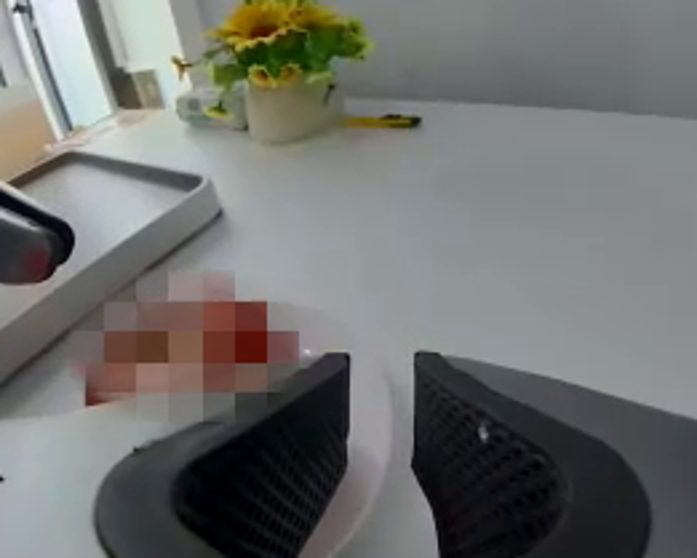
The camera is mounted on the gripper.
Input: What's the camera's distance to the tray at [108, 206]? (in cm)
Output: 38.8 centimeters.
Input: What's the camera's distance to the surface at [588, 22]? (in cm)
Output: 39.7 centimeters.
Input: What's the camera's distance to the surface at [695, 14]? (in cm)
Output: 32.1 centimeters.
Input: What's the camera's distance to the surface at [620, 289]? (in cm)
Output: 20.5 centimeters.
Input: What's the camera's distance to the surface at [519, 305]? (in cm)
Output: 21.7 centimeters.
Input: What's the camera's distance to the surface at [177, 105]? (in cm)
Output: 57.7 centimeters.
